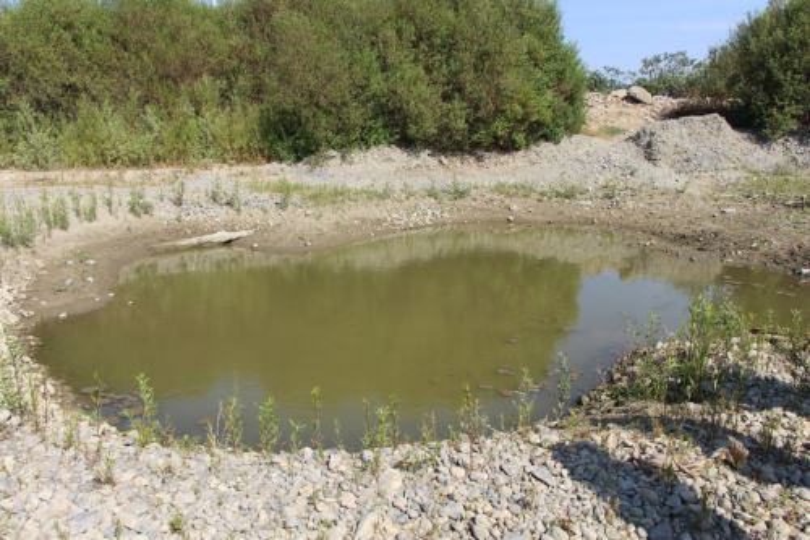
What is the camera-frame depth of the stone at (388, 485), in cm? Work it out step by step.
Edges: (390, 468), (390, 498)
Actual span parallel to the image plane ≈ 27.1 cm
Span in the image = 498 - 468 = 30 px
Focal length ≈ 710 px
Depth = focal length × actual span / span in the image = 710 × 27.1 / 30 = 641.4 cm
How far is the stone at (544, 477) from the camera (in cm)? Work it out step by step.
Edges: (529, 468), (556, 484)
Actual span parallel to the image plane ≈ 27.8 cm
Span in the image = √((556 - 529)² + (484 - 468)²) = 31 px
Depth = focal length × actual span / span in the image = 710 × 27.8 / 31 = 636.7 cm
